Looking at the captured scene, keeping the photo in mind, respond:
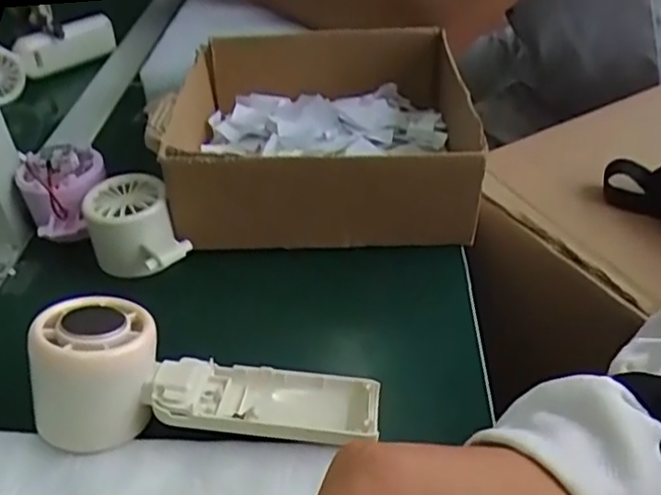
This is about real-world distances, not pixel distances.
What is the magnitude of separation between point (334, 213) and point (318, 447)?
0.158m

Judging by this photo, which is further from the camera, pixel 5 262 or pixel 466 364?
pixel 466 364

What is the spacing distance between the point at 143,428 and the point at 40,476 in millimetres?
49

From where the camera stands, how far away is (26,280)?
424mm

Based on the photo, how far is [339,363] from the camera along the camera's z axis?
50.6 cm

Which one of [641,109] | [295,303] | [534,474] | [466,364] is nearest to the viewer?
[534,474]

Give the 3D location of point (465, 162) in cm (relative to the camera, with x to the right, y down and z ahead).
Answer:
(8.0, -5.0, 38.7)

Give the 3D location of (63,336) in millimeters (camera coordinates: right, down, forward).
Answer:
(-121, 40, 297)

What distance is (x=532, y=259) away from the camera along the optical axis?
1.476ft

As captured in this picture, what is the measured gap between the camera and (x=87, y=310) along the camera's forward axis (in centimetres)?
32.0

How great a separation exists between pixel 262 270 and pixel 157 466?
171mm

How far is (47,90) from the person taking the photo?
68.8 centimetres

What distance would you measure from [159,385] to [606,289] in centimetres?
27.8

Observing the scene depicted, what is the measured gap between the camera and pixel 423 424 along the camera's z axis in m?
0.543

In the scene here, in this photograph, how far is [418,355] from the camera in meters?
0.514

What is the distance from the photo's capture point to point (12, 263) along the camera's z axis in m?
0.433

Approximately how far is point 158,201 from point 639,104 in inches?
17.23

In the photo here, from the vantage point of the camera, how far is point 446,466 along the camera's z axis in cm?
20.9

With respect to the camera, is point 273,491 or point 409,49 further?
point 409,49

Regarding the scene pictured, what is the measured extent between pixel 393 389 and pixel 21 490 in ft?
0.979

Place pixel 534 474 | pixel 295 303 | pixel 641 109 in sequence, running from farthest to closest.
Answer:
pixel 641 109
pixel 295 303
pixel 534 474

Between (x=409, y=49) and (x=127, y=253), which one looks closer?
(x=127, y=253)

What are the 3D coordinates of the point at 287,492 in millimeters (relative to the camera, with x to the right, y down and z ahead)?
(-19, 108, 291)
